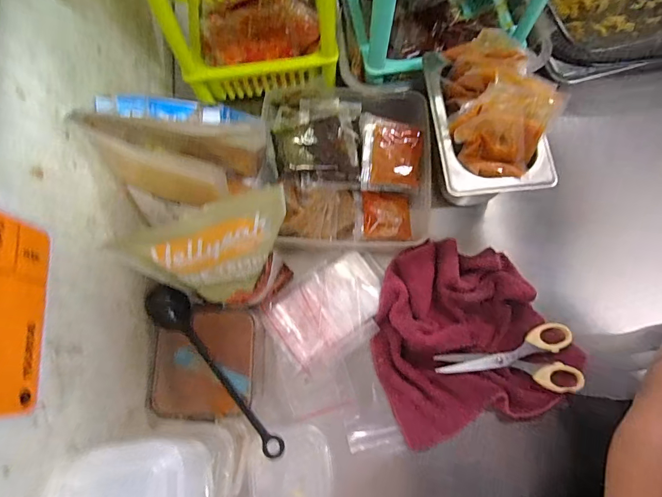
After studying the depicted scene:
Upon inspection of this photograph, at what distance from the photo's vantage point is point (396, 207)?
1.568 feet

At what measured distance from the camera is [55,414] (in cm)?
25.3

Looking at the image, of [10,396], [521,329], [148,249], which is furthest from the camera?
[521,329]

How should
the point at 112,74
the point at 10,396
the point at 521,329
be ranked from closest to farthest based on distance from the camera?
the point at 10,396
the point at 112,74
the point at 521,329

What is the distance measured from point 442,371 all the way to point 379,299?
101mm

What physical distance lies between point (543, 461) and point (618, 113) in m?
0.46

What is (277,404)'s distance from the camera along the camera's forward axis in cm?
43.0

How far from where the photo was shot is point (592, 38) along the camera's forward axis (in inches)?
21.34

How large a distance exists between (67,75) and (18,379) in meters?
0.23

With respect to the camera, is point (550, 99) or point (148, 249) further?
point (550, 99)

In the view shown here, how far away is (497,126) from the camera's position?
39.7 centimetres

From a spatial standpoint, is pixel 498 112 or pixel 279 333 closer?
pixel 498 112

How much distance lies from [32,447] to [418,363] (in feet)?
1.13

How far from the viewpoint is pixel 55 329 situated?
0.877 ft

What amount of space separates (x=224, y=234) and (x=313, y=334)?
0.18 m

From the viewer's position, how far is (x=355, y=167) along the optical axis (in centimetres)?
46.7

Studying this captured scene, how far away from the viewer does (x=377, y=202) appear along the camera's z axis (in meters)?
0.48

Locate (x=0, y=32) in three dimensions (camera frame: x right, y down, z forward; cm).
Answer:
(-21.4, -14.0, 25.0)

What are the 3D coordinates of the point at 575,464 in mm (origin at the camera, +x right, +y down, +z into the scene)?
(243, 215, 400)

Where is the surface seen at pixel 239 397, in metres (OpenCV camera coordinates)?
(-0.089, 0.145, 0.382)

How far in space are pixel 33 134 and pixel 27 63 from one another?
0.05 m

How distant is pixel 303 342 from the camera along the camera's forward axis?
439 millimetres

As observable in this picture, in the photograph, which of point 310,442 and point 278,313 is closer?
point 310,442
